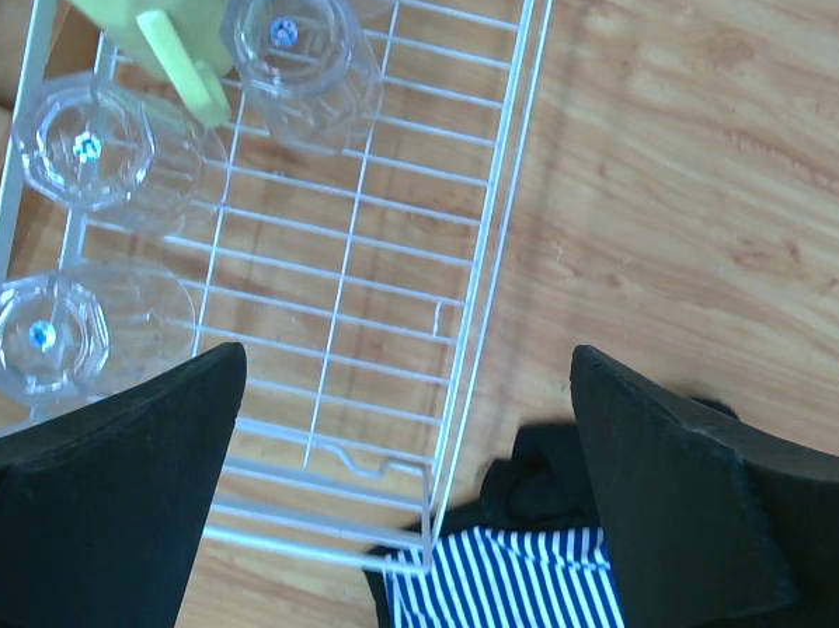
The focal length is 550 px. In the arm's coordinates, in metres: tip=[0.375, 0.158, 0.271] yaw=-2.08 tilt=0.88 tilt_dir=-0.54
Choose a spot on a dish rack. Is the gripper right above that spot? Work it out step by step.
Dish rack: pixel (347, 267)
Going straight down, the gripper lands at: (403, 318)
Error right in the picture ~ -0.042 m
Error up in the picture ~ 0.038 m
Picture right, in the arm's axes = (cos(yaw), sin(yaw)) = (cos(-2.08), sin(-2.08)) = (-0.487, -0.873)
Picture up, in the arm's axes = (-sin(yaw), cos(yaw)) = (0.873, -0.487)
Move = error right * picture right + error up * picture up = -0.042 * (-0.487, -0.873) + 0.038 * (0.873, -0.487) = (0.054, 0.018) m
Target = tip + move = (0.375, 0.158) + (0.054, 0.018) = (0.429, 0.176) m
Length of the move = sqrt(0.054**2 + 0.018**2) = 0.057 m
Lined up (within 0.02 m)? 0.057 >= 0.02, so no
